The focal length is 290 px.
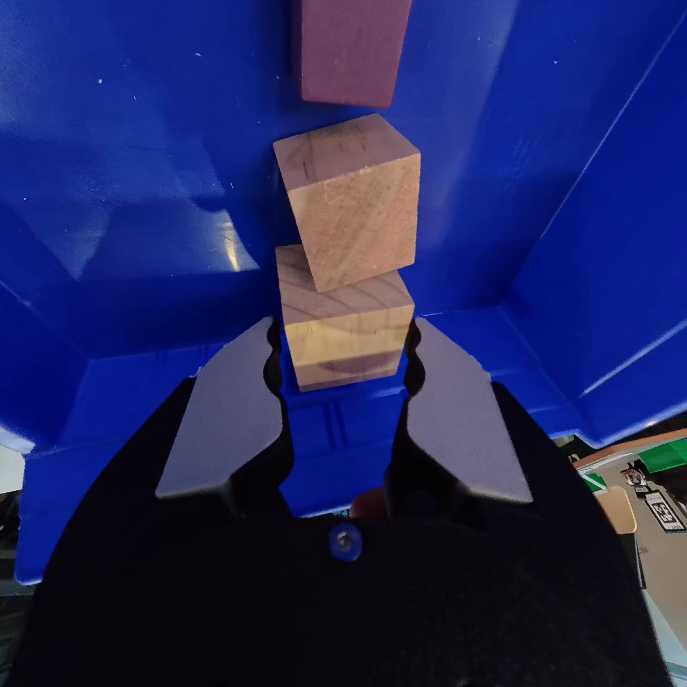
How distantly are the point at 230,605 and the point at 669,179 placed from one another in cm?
18.7

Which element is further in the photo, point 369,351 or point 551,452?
point 369,351

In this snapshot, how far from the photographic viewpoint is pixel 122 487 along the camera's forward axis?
6.0 cm

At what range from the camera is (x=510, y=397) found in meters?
0.085

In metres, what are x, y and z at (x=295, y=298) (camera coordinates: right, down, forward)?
(-0.019, -0.018, 0.113)

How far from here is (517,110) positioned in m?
0.112

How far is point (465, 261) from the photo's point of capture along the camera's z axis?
169 mm

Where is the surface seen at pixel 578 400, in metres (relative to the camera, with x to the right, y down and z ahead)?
(0.132, 0.032, 0.162)

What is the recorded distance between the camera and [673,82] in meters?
0.105

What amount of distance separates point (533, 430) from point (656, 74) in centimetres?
14.6

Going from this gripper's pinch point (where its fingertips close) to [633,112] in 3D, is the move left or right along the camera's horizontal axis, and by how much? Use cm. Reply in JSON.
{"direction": "right", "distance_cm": 11.7}

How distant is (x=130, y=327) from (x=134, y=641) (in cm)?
15.2

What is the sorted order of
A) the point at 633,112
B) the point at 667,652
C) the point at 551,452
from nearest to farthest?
the point at 551,452, the point at 633,112, the point at 667,652

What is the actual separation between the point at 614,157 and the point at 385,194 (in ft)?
0.391

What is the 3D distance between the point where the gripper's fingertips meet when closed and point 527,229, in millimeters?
116

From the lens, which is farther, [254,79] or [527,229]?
[527,229]

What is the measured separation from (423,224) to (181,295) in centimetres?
12.6

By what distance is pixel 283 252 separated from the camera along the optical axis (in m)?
0.131

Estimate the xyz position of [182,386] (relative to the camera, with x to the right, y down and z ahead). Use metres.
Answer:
(-0.048, 0.013, 0.086)

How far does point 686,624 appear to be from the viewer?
3.989 m

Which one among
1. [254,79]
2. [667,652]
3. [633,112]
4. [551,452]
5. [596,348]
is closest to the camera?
[551,452]

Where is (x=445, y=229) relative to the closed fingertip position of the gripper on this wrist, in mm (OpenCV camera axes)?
(52, -48, 5)

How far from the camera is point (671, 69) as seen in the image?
10.5 cm

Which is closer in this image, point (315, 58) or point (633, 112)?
point (315, 58)

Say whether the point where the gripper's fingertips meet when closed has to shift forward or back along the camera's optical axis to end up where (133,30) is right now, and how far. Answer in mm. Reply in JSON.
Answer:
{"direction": "back", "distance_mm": 66}

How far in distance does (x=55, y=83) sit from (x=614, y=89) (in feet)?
0.629

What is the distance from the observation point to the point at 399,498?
0.086 m
